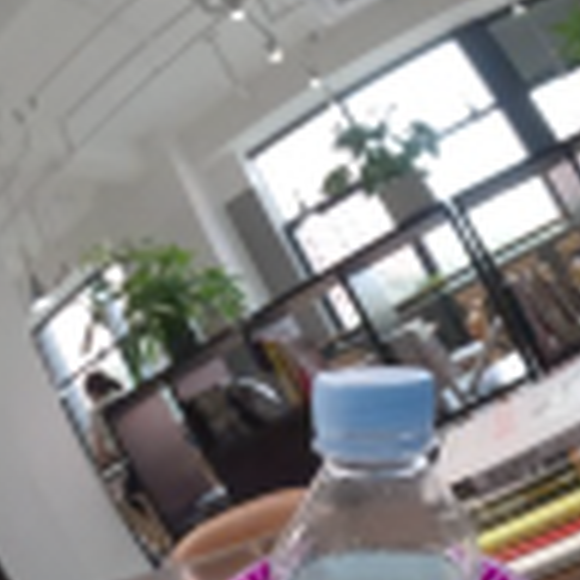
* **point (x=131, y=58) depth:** 442.3 cm
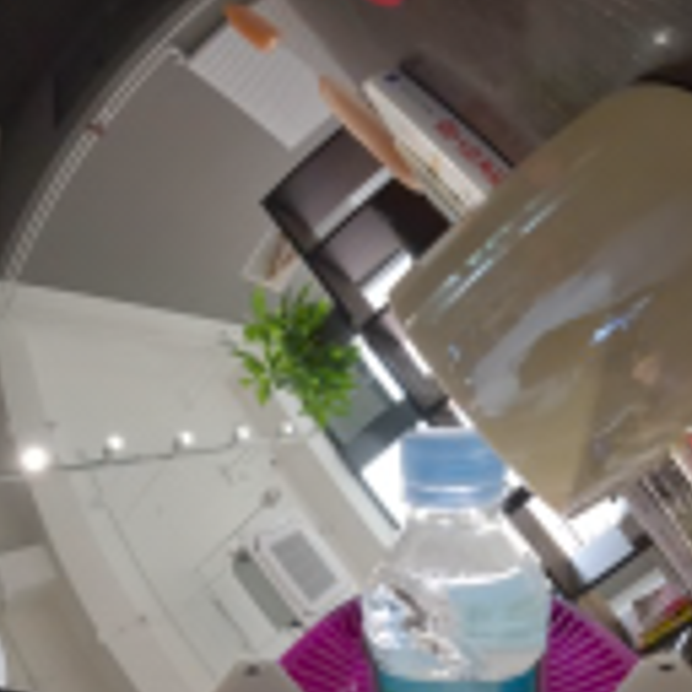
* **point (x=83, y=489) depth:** 343.8 cm
